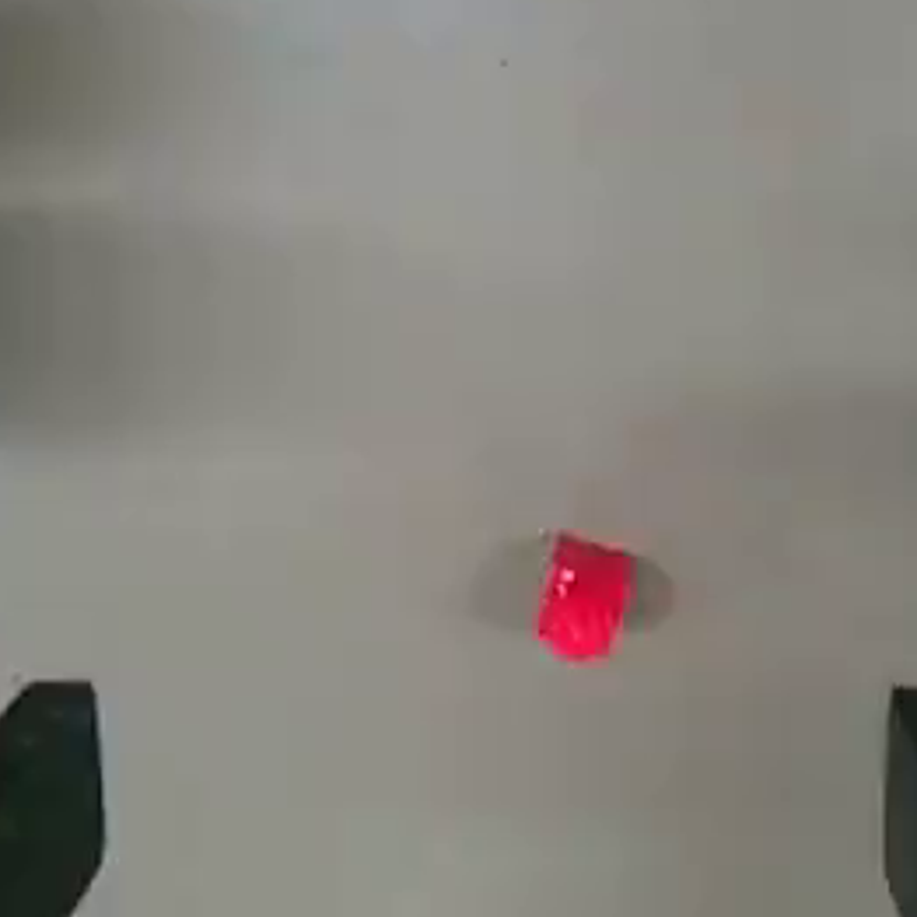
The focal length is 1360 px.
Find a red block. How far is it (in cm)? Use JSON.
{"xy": [593, 579], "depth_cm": 55.1}
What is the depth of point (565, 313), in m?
0.539
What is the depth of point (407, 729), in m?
0.571
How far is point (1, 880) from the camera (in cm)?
11.7
